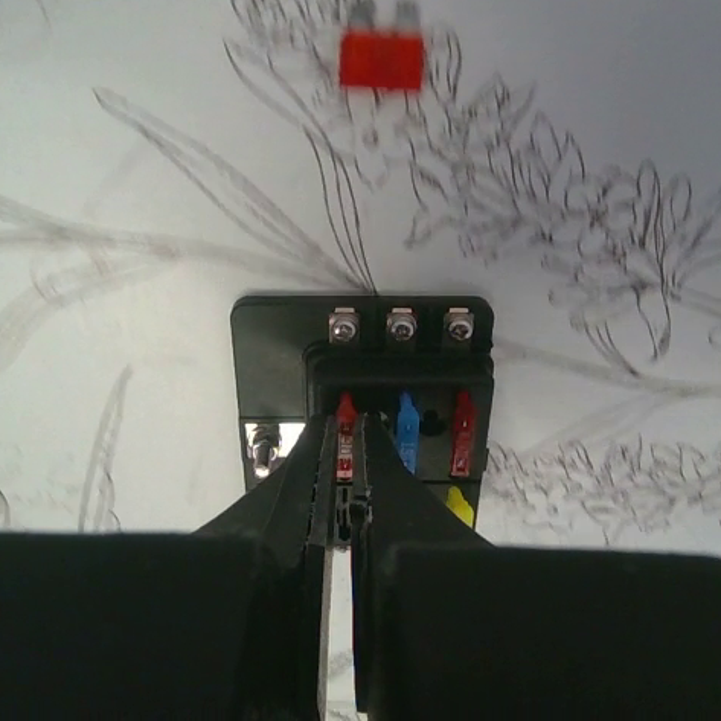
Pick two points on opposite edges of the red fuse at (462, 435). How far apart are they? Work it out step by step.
Physical size ≈ 2.4 cm
Opposite edges: (459, 477), (467, 391)
Size in pixels = √((467 − 459)² + (477 − 391)²) = 86 px
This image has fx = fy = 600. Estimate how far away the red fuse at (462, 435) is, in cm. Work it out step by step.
Distance = focal length × physical size / size in pixels = 600 × 2.4 / 86 = 16.7 cm
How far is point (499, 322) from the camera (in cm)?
16.7
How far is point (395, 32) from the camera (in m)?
0.134
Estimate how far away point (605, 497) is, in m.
0.196
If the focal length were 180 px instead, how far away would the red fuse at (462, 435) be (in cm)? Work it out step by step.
Distance = focal length × physical size / size in pixels = 180 × 2.4 / 86 = 5.0 cm
